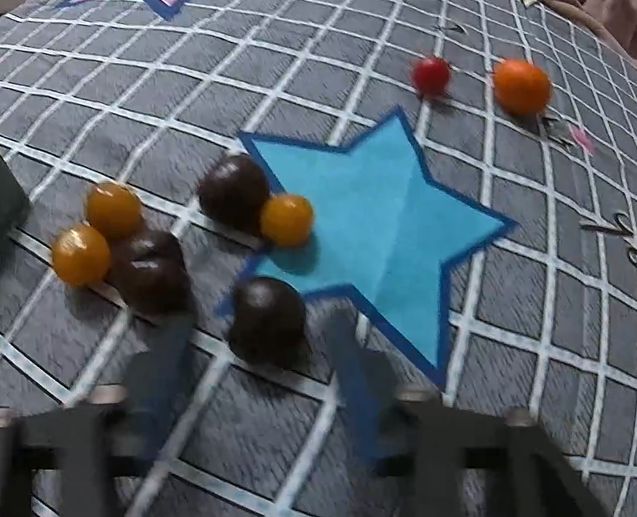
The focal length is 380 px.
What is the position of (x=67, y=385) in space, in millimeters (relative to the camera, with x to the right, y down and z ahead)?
(-85, 47, 106)

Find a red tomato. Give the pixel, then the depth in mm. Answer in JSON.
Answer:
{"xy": [431, 75], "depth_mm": 186}

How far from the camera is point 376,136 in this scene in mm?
176

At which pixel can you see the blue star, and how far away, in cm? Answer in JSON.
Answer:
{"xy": [382, 225], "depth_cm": 15.2}

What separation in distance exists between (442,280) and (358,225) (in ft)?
0.131

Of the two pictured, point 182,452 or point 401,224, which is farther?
point 401,224

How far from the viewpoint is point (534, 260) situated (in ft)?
0.504

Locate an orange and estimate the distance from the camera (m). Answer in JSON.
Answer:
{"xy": [521, 87], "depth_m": 0.183}

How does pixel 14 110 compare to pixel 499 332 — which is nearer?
pixel 499 332

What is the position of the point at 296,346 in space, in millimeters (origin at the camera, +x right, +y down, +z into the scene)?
(-6, 28, 121)

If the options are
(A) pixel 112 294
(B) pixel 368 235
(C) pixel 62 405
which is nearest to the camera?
(C) pixel 62 405

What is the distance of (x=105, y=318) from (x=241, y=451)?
67mm

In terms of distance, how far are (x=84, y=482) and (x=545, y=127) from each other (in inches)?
10.60

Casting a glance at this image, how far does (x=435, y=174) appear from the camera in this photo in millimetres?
169

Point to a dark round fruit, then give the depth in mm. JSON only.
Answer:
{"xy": [268, 319], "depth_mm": 111}

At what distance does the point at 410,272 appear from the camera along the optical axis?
0.472 feet

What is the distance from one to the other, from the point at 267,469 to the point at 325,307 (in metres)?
0.059

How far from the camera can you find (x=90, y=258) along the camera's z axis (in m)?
0.113

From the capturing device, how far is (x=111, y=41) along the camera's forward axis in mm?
201

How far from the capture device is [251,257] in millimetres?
139

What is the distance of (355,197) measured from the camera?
0.515ft
